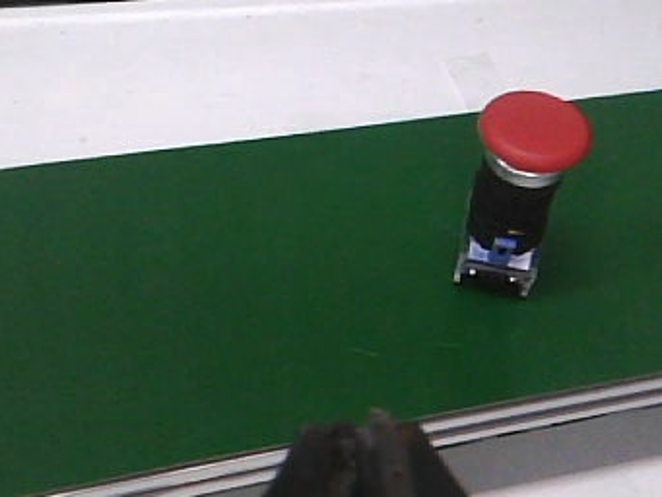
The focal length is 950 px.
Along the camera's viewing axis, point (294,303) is 35.9 cm out.
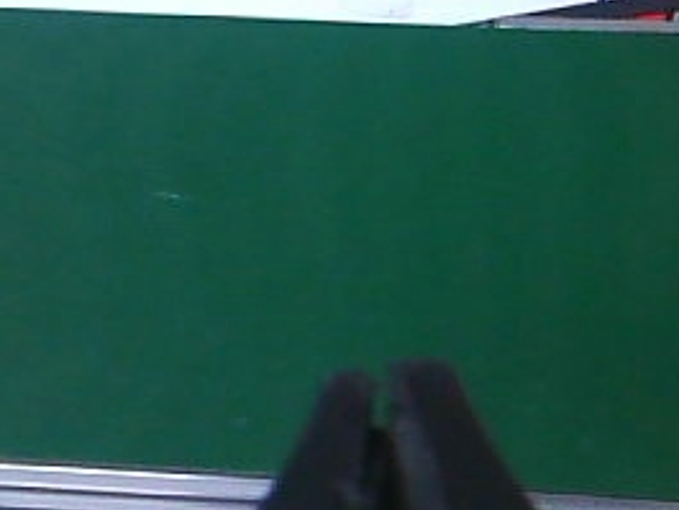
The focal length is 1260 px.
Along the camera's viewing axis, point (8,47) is 37.1 cm out.
